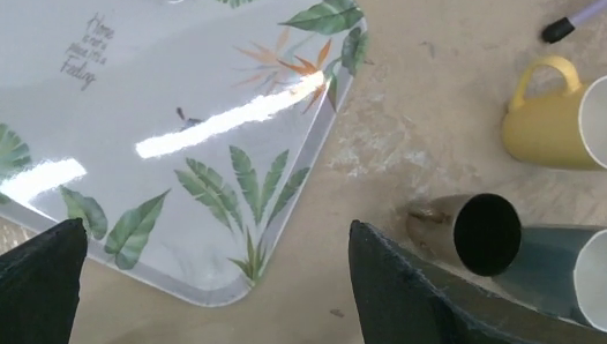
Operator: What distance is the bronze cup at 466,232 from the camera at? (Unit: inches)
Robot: Around 18.7 inches.
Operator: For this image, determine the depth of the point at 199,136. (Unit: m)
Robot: Around 0.418 metres.
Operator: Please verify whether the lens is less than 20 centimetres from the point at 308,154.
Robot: No.
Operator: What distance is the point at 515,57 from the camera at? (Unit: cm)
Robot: Around 54.0 centimetres.
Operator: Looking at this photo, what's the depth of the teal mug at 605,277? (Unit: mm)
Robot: Around 460 millimetres.
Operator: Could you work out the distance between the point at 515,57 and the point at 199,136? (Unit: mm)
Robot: Around 344 millimetres.
